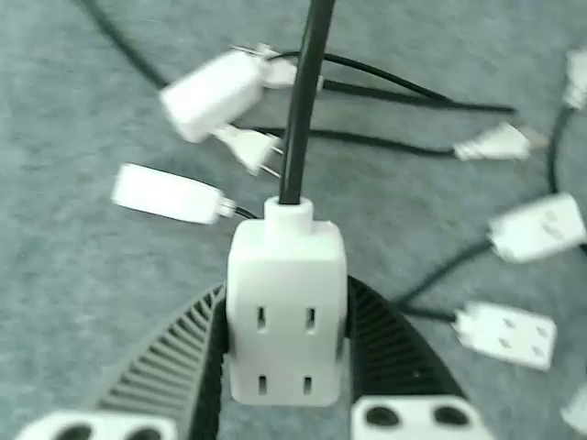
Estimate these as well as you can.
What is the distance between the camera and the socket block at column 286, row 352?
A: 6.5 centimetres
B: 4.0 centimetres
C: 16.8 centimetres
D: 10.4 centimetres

D

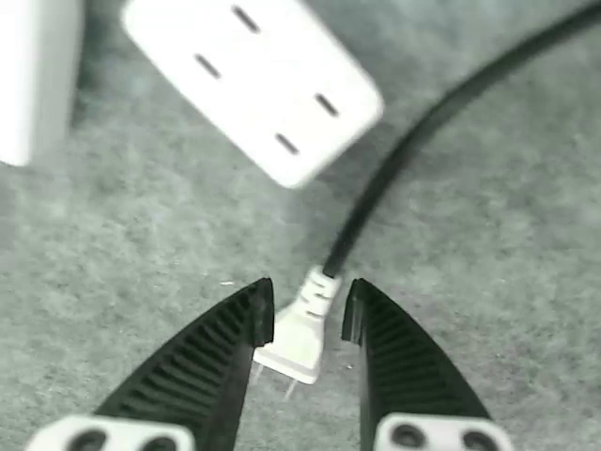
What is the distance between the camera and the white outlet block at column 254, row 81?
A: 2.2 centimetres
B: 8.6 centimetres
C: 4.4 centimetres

B

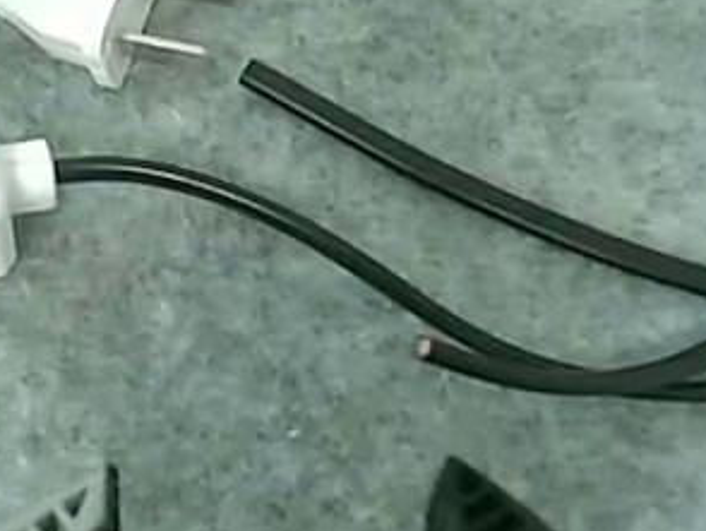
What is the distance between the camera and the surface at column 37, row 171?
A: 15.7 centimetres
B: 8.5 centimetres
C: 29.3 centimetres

A

